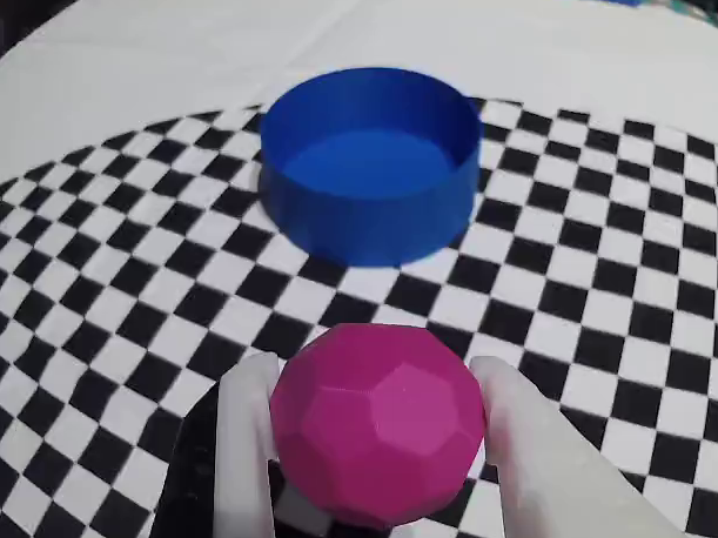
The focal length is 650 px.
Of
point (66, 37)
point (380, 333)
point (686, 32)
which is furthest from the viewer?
point (66, 37)

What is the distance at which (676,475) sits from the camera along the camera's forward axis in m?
0.201

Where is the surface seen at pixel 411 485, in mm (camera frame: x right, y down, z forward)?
(8, 34, 95)

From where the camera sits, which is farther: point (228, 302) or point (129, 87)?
point (129, 87)

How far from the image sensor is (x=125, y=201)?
0.317 m

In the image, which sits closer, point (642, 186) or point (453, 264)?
point (453, 264)

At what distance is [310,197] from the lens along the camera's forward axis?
0.848 ft

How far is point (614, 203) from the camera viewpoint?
0.975 ft

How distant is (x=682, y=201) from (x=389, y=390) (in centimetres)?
26.1

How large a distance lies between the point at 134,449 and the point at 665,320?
0.733 feet

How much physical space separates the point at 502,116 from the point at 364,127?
78 millimetres

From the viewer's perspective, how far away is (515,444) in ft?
0.296

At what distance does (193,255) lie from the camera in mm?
289

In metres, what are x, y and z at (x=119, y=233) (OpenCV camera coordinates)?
(-0.121, -0.018, 0.301)

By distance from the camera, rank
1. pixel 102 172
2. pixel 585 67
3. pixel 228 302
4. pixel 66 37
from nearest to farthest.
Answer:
pixel 228 302
pixel 102 172
pixel 585 67
pixel 66 37

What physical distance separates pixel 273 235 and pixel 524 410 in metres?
0.213

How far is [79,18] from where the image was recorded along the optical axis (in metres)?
0.503

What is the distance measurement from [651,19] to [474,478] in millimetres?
403

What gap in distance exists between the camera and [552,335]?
0.819 ft

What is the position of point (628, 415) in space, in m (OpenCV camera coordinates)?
(0.101, 0.056, 0.221)

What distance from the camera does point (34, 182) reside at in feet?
1.103

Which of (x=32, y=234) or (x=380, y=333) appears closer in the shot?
(x=380, y=333)

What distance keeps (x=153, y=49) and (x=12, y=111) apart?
0.123 meters
